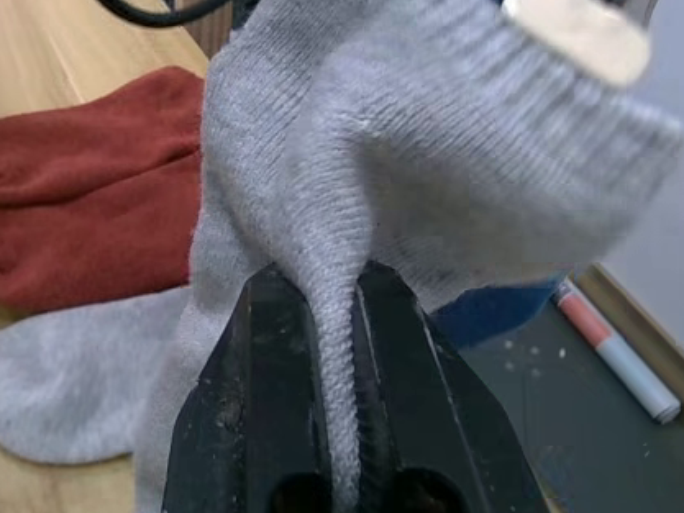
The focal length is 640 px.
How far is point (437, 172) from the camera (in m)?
0.08
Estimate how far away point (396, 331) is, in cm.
7.0
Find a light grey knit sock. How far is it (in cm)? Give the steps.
Position in the image: (59, 381)
Edges: (71, 308), (100, 460)
Apparent size = sqrt((100 - 71)^2 + (460 - 308)^2) = 155 px
Actual size: about 7.1 cm
Distance from the camera = focal length * actual size / apparent size = 640 * 7.1 / 155 = 29.3 cm
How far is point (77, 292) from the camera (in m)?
0.31
